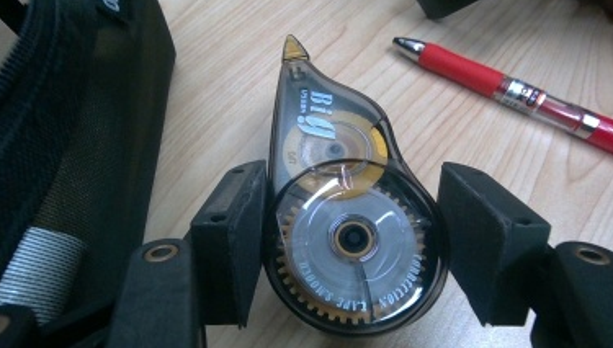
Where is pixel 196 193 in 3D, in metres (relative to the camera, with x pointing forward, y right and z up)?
(0.144, -0.044, -0.008)

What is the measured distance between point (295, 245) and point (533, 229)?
0.170 ft

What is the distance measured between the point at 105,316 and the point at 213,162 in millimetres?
91

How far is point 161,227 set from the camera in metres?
0.137

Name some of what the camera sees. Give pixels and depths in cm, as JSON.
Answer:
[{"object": "black pouch", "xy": [48, 146], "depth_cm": 6.9}, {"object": "tape roller", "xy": [345, 227], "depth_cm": 8.7}]

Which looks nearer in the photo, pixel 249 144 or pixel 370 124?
pixel 370 124

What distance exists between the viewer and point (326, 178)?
9.1 cm

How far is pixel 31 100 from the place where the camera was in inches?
2.54

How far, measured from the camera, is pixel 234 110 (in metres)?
0.165

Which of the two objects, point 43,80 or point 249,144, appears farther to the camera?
point 249,144

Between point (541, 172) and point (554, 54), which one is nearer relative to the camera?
point (541, 172)

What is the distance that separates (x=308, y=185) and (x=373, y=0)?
155mm

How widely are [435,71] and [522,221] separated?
0.118m

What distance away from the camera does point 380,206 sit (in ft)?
0.288

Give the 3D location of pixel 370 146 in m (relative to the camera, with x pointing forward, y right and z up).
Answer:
(0.102, 0.018, 0.008)

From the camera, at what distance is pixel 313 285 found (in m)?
0.084

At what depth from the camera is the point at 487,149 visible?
151 mm

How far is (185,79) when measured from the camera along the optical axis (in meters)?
0.176
